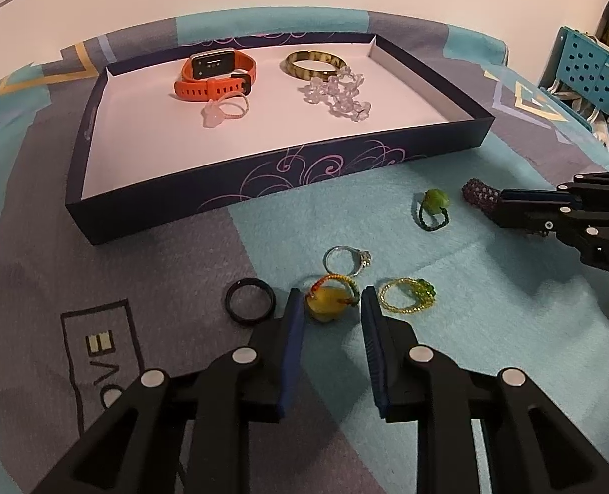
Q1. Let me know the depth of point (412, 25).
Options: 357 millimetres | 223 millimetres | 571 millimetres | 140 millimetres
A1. 357 millimetres

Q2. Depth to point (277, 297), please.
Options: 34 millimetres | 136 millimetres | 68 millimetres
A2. 136 millimetres

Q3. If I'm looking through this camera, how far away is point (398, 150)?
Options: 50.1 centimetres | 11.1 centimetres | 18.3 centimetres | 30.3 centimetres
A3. 18.3 centimetres

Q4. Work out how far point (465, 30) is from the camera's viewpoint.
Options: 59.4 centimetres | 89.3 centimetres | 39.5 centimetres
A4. 39.5 centimetres

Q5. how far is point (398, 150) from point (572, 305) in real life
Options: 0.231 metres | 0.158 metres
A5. 0.158 metres

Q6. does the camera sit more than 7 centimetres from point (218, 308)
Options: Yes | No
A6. Yes

